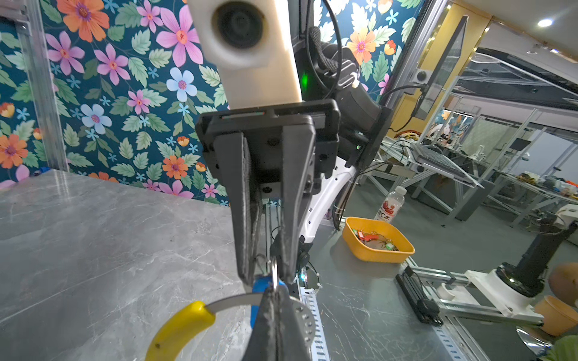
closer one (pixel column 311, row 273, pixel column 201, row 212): Pixel column 311, row 273
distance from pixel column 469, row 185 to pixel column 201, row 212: 82 centimetres
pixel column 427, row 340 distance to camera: 52 centimetres
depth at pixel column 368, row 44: 60 centimetres
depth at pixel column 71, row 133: 66 centimetres
